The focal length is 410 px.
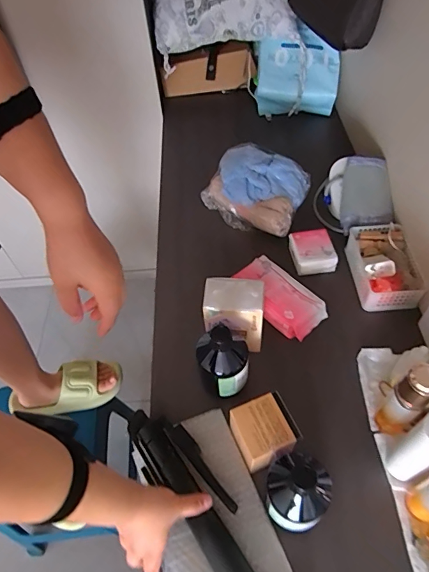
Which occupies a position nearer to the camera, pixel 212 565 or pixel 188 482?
pixel 212 565

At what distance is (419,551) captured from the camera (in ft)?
1.723

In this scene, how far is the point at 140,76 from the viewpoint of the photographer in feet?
3.675

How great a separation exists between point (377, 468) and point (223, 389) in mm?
247

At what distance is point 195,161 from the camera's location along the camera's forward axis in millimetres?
1196

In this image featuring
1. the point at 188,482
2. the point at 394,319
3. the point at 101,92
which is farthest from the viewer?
the point at 101,92

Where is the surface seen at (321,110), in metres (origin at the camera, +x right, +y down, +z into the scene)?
(0.274, -0.451, 1.057)

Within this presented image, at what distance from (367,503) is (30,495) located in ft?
1.499

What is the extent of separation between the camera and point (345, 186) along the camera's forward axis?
2.788 ft

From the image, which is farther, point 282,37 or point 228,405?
point 282,37

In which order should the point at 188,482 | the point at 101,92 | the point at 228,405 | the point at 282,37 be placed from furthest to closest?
the point at 101,92
the point at 282,37
the point at 228,405
the point at 188,482

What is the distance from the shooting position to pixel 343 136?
106.0 cm

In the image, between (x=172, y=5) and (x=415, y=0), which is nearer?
(x=415, y=0)

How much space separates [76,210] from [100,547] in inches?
57.37

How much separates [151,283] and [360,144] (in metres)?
1.156

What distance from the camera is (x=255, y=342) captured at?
0.672m

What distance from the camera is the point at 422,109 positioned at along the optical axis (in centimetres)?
95.4

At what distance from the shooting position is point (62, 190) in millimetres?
396

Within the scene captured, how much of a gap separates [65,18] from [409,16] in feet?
2.814

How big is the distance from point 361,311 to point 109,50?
95.1 centimetres

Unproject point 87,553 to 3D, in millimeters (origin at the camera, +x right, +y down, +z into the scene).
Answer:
(-442, 932, 1437)

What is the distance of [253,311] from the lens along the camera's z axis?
0.605 meters

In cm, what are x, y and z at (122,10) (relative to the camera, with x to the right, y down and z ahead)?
(-22.9, -68.8, 103.0)
